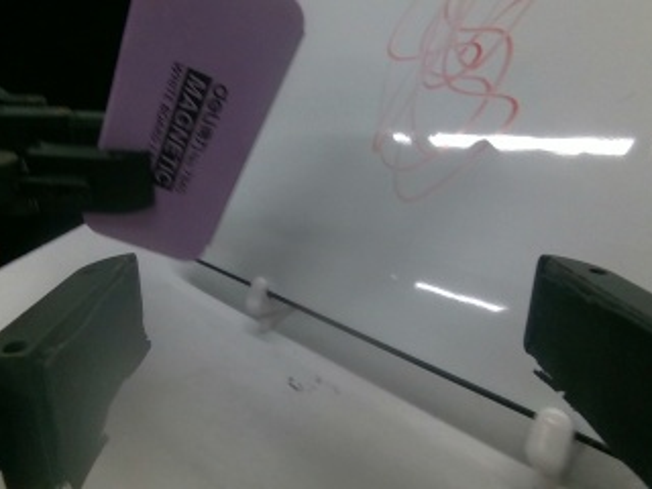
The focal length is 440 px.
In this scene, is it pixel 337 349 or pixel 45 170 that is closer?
pixel 45 170

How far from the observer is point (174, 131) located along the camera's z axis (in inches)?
5.96

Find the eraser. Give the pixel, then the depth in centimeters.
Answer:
[198, 123], 15.1 centimeters

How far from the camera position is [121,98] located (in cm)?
14.5

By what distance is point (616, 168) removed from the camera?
0.554ft

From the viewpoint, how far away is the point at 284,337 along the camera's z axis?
0.276 meters

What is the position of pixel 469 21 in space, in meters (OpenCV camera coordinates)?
(0.067, -0.105, 0.212)

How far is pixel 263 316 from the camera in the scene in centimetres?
28.3

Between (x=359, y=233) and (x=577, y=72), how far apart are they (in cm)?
11.6

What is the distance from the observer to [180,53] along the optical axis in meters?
0.139

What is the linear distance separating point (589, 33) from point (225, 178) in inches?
6.01

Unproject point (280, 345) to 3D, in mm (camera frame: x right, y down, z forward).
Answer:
(-29, 62, 271)

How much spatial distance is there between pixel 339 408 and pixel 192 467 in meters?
0.078

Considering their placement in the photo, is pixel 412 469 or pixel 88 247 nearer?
pixel 412 469

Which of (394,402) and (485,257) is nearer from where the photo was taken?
(485,257)

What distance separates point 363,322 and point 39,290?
1.083 feet

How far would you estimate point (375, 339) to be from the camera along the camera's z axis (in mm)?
223

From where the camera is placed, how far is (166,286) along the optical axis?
35.2 cm
